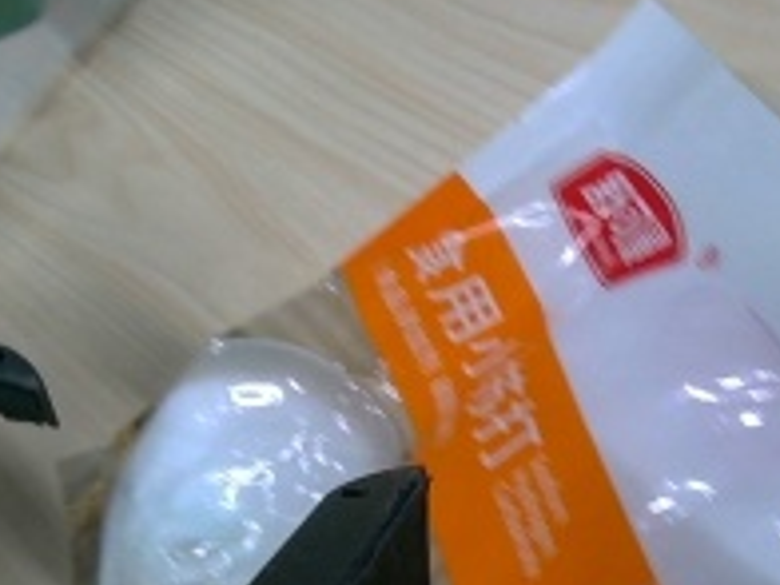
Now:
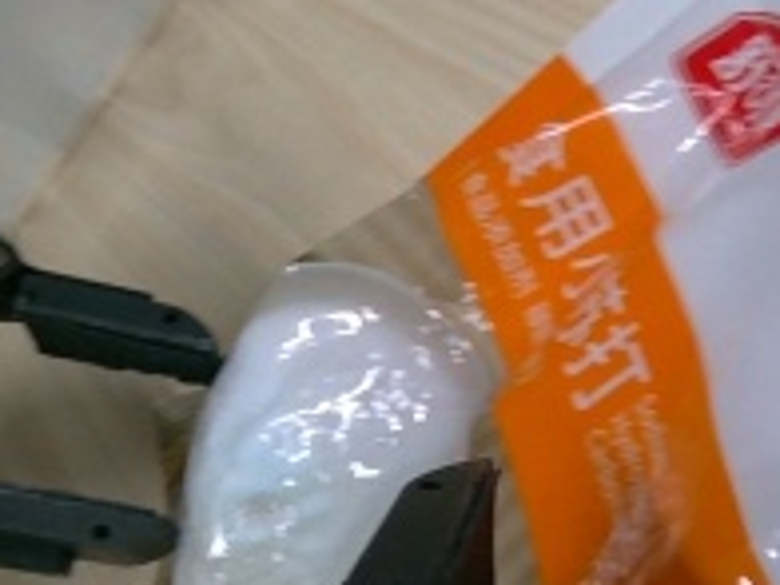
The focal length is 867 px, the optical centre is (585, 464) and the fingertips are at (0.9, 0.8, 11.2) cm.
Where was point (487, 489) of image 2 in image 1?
[414, 500]
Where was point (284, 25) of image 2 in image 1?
[180, 110]
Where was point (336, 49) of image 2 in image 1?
[237, 139]
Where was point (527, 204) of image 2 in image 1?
[431, 296]
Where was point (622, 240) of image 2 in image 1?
[513, 331]
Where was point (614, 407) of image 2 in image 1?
[514, 465]
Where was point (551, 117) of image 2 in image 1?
[450, 224]
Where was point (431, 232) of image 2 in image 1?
[348, 317]
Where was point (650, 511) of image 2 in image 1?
[552, 546]
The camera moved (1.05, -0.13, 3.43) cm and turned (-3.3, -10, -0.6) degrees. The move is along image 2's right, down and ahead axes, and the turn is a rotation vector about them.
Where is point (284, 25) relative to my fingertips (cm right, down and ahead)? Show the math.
Match in image 1: (180, 110)
Lens distortion: small
Without the rotation = (180, 110) rotated by (3.3, 10, 0.6) degrees = (348, 71)
Disparity in x = 348 - 284 = 64 px
Pixels from centre = 348 - 585 = -237 px
Depth = (focal length * move right - pixels from centre * move ahead) / disparity = (867 * 1.05 - (-237) * 3.43) / 64 = (910.35 - (-812.91)) / 64 = 1723.26 / 64 = 26.9 cm
Right of the camera ~ -9.4 cm
Down from the camera ~ -13.8 cm
From the fingertips = (right, down, depth) - fingertips = (-9.4, -13.8, 26.9) - (0.9, 0.8, 11.2) = (-10.3, -14.6, 15.7) cm
Between the fingers? no
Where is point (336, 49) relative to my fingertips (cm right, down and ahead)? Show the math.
Match in image 1: (237, 139)
Lens distortion: small
Without the rotation = (237, 139) rotated by (3.3, 10, 0.6) degrees = (400, 97)
Disparity in x = 400 - 336 = 64 px
Pixels from centre = 400 - 585 = -185 px
Depth = (focal length * move right - pixels from centre * move ahead) / disparity = (867 * 1.05 - (-185) * 3.43) / 64 = (910.35 - (-634.55)) / 64 = 1544.9 / 64 = 24.1 cm
Right of the camera = (x - centre x) * depth / focal length = (336 - 585) * 24.1 / 867 = -6.9 cm
Down from the camera = (y - centre y) * depth / focal length = (49 - 464) * 24.1 / 867 = -11.5 cm
From the fingertips = (right, down, depth) - fingertips = (-6.9, -11.5, 24.1) - (0.9, 0.8, 11.2) = (-7.8, -12.3, 12.9) cm
Between the fingers? no
